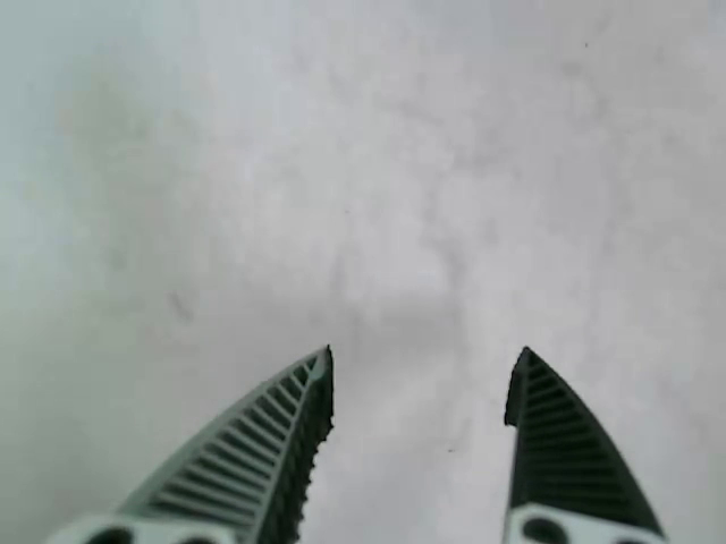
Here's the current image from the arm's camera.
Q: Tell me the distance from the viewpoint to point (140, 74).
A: 5.7 inches.
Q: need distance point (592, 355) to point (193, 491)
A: 3.9 inches.
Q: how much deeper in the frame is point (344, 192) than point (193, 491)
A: 2.1 inches.
